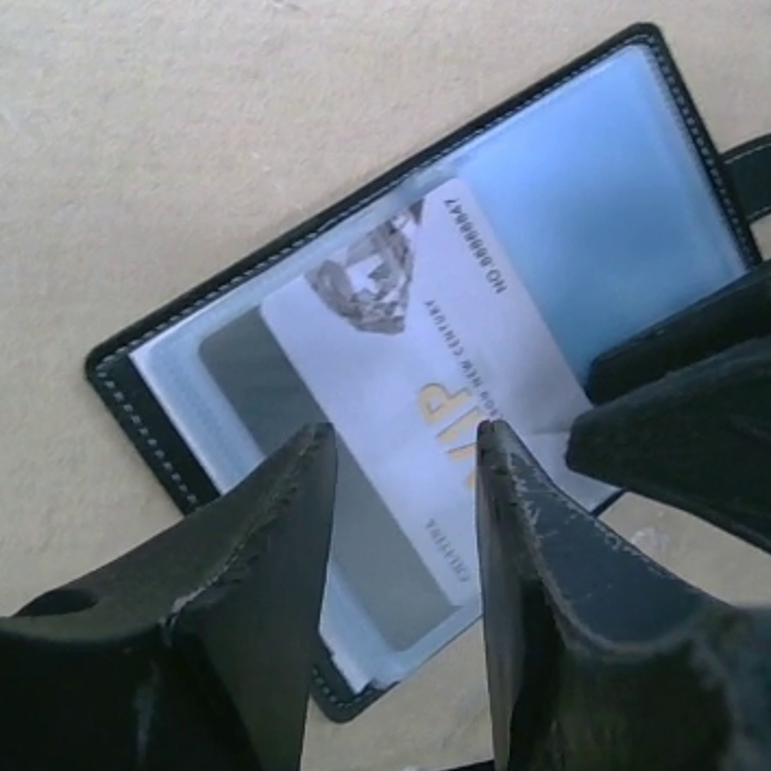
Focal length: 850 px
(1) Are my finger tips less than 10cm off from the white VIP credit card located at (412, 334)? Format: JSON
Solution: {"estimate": true}
